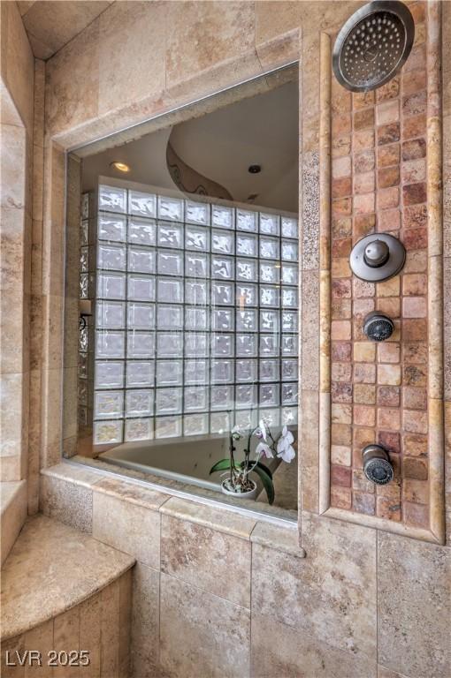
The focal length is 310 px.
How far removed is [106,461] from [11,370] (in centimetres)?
57

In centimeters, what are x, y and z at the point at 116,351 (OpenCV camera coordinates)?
(-59, 7, 167)

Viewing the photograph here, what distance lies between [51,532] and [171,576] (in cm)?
56

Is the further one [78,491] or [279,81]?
[78,491]

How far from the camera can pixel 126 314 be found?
1677mm

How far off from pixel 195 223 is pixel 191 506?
1444mm

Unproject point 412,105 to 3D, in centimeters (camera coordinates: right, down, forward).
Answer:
(45, -57, 75)

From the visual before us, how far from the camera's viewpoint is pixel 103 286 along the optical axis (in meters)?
1.64

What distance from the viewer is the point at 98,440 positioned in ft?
5.12

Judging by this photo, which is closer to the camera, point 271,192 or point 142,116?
point 142,116

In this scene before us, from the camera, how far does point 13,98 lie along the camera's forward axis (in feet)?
3.83

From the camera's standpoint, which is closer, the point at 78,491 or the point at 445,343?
the point at 445,343

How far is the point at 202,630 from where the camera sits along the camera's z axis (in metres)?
0.99

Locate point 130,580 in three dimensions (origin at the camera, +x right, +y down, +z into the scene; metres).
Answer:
(-0.34, 0.87, 1.12)

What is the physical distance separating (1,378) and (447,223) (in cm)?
161

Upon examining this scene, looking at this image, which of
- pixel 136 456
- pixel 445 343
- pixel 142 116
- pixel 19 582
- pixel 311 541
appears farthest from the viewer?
pixel 136 456

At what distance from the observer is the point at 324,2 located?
85 centimetres

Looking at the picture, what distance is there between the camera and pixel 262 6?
93 centimetres

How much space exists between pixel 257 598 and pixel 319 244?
1037 millimetres

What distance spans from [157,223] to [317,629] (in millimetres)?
1831

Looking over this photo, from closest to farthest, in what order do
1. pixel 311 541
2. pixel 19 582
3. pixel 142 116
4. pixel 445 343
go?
pixel 445 343, pixel 311 541, pixel 19 582, pixel 142 116

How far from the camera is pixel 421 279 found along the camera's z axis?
74 cm

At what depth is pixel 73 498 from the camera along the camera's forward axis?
1289 millimetres
